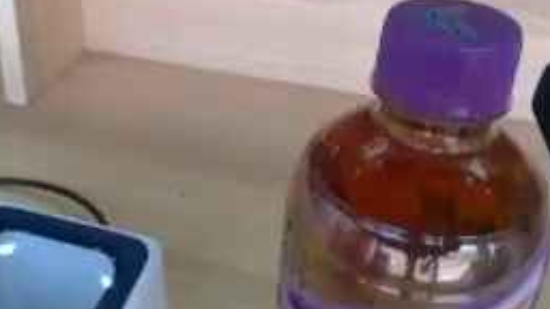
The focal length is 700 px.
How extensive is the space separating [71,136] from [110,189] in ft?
0.197

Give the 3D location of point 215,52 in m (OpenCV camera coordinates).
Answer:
(-0.041, -0.071, 0.483)

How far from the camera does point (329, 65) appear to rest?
467 mm

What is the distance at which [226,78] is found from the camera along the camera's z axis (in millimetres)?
485

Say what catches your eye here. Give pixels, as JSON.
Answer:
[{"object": "bottle", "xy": [424, 269]}]

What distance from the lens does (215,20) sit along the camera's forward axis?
468 mm

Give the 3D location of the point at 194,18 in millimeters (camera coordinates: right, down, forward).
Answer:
(-55, -93, 471)

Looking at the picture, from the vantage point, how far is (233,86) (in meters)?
0.478

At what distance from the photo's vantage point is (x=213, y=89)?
474mm

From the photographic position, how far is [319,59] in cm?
46.6

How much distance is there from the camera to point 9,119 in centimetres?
43.5

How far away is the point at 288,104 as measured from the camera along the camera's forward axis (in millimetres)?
464
